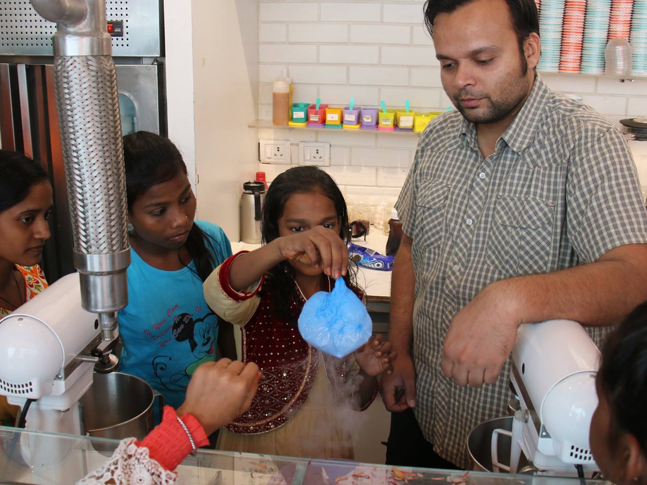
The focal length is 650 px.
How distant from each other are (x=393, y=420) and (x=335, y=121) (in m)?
1.96

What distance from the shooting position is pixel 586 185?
1.44 metres

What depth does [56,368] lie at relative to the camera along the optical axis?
1.08 metres

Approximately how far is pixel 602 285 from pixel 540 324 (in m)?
0.22

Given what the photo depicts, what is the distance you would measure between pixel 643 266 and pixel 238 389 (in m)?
0.84

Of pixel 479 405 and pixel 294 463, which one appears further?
pixel 479 405

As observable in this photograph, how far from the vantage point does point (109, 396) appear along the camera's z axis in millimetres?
1388

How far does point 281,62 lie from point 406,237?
2.00 m

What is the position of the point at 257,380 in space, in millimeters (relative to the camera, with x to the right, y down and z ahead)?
(-112, 234, 1106)

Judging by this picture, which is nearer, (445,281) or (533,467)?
(533,467)

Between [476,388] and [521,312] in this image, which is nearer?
[521,312]

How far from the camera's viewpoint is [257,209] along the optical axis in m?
3.40

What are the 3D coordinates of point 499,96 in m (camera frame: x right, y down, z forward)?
(0.42, -0.35, 1.54)

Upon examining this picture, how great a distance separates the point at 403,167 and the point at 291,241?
7.44 ft

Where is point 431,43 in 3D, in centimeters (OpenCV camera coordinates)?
(57, -105, 342)

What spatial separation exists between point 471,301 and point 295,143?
266cm

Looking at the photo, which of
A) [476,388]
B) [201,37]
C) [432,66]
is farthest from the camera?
[432,66]

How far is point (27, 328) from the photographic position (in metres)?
1.06

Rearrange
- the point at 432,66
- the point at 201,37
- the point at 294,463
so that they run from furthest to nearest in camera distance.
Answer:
the point at 432,66
the point at 201,37
the point at 294,463

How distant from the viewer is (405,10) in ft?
11.3

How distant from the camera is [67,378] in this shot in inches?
44.0

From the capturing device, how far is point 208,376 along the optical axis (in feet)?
3.47

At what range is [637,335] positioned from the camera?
0.72m
